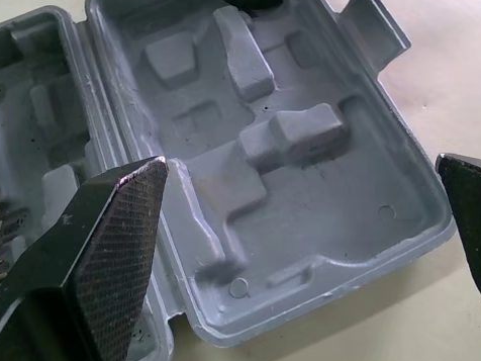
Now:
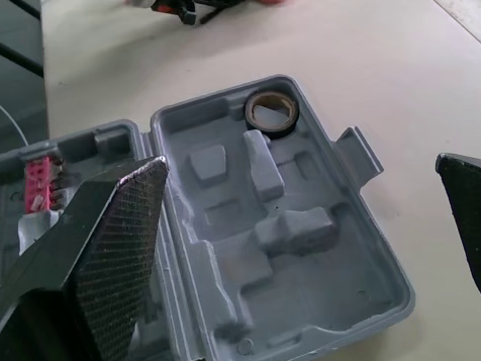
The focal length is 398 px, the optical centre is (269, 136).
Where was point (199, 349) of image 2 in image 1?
[177, 301]
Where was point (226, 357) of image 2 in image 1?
[215, 303]
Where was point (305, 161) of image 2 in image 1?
[301, 43]
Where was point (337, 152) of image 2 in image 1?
[343, 28]
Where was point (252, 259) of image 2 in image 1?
[238, 178]
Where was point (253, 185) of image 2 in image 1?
[232, 81]
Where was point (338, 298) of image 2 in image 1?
[354, 219]
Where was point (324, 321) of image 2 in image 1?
[338, 248]
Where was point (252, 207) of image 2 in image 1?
[233, 110]
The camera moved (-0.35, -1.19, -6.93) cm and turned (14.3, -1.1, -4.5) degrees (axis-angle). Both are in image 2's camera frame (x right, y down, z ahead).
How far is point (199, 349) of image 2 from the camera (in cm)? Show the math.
Match in image 1: (177, 301)
Lens distortion: small
With the camera's turn undone = (177, 301) rotated by (-14.3, 1.1, 4.5) degrees = (153, 423)
Disparity in y = 423 − 349 = 74 px
Pixels from centre = 423 − 136 = 287 px
Depth = (focal length × move down − pixels from centre × move ahead) ÷ disparity = (398 × (-1.19) − 287 × (-6.93)) ÷ 74 = (-473.62 − (-1988.91)) ÷ 74 = 1515.29 ÷ 74 = 20.5 cm
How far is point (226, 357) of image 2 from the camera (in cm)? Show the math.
Match in image 1: (215, 303)
Lens distortion: small
With the camera's turn undone = (215, 303) rotated by (-14.3, 1.1, 4.5) degrees = (196, 430)
Disparity in y = 430 − 357 = 73 px
Pixels from centre = 430 − 136 = 294 px
Depth = (focal length × move down − pixels from centre × move ahead) ÷ disparity = (398 × (-1.19) − 294 × (-6.93)) ÷ 73 = (-473.62 − (-2037.42)) ÷ 73 = 1563.8 ÷ 73 = 21.4 cm
